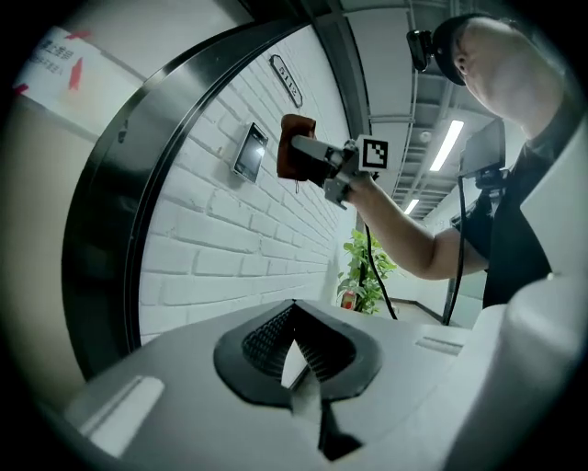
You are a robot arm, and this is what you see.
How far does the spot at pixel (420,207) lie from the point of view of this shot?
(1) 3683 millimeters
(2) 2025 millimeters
(1) 3683 millimeters

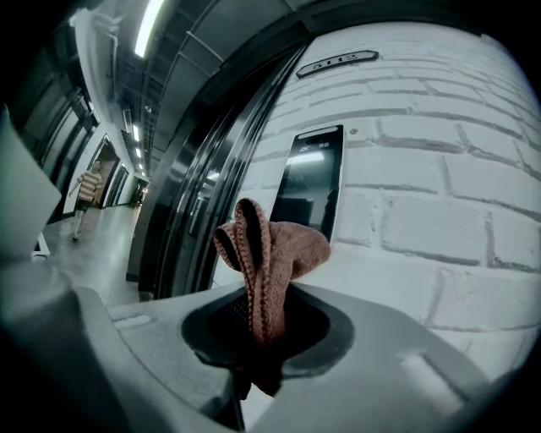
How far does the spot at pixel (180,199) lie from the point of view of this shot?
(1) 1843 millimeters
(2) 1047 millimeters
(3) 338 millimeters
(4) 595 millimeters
(2) 1047 millimeters

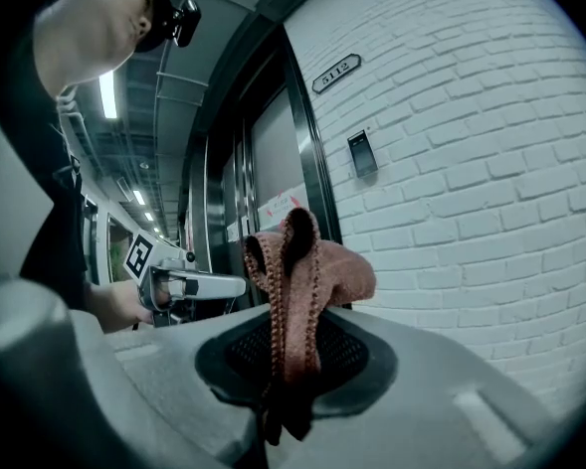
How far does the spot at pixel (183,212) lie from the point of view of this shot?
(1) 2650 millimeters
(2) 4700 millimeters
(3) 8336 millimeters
(2) 4700 millimeters

